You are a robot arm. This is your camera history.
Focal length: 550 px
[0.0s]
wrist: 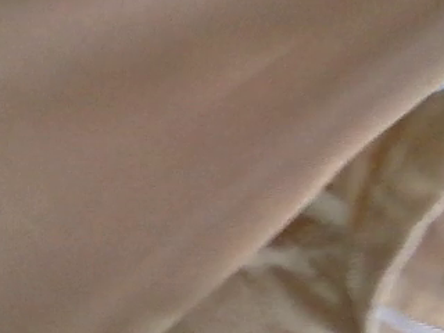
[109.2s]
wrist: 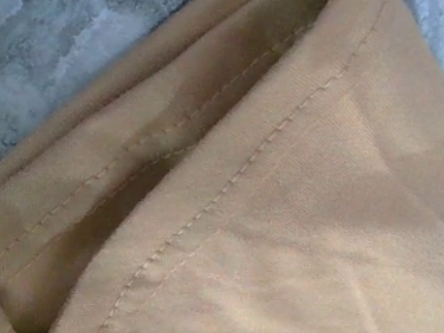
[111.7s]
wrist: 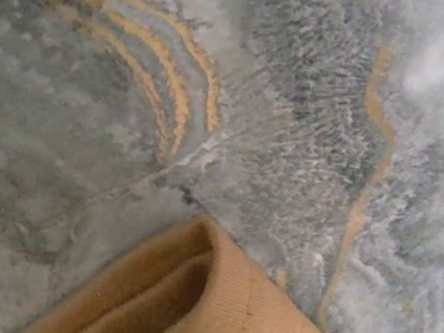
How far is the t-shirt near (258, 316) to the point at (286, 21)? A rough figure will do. ~5 centimeters
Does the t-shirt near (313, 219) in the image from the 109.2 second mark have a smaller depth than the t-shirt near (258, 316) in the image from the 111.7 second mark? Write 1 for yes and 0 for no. 0
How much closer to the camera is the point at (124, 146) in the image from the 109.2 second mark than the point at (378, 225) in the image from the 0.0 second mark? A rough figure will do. 11 centimeters
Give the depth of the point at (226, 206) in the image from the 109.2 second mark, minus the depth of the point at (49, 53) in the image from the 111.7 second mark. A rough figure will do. 3 centimeters
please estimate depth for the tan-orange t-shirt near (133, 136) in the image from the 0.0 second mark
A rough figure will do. ~19 centimeters
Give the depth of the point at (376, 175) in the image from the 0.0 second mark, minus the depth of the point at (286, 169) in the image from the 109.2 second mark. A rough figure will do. 11 centimeters
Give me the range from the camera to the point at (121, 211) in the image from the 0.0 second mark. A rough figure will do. ~19 centimeters
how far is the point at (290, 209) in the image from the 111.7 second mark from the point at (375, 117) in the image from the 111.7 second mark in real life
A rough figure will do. ~2 centimeters
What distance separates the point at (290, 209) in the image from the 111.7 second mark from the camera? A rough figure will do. ~10 centimeters
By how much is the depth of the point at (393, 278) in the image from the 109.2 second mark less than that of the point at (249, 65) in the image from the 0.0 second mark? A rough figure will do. 6 centimeters
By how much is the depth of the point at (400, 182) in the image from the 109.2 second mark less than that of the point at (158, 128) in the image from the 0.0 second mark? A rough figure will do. 7 centimeters
